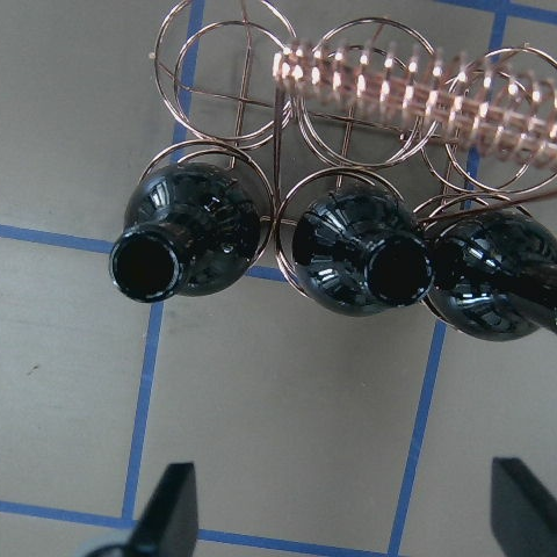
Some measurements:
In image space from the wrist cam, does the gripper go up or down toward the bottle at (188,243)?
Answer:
up
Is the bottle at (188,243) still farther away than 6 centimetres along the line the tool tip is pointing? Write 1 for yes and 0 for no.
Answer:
0
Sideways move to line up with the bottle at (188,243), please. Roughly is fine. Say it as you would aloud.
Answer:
left five centimetres
